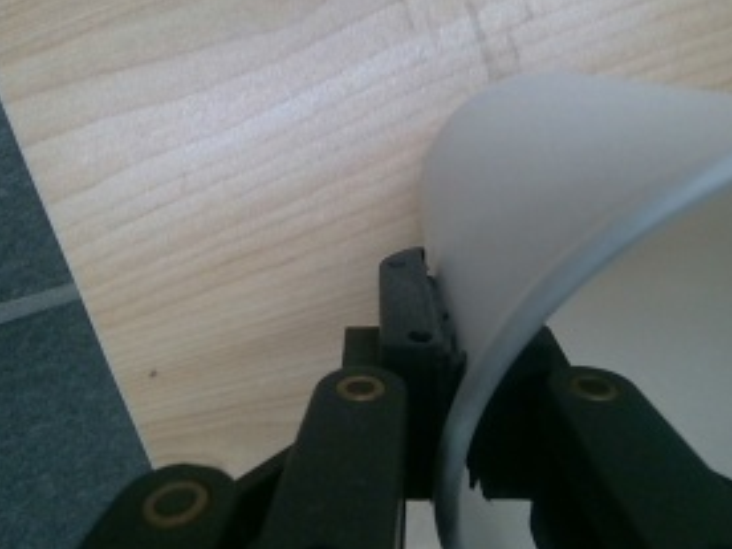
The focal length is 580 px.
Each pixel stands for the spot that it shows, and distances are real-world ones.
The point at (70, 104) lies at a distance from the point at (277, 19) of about 7.0 cm.
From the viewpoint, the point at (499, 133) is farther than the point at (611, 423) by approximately 6.2 cm.
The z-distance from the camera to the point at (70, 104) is 18.0 cm.
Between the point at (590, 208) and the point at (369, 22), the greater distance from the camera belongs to the point at (369, 22).
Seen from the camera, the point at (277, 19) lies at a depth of 17.4 cm.
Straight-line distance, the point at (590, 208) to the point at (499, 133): 6.1 cm.
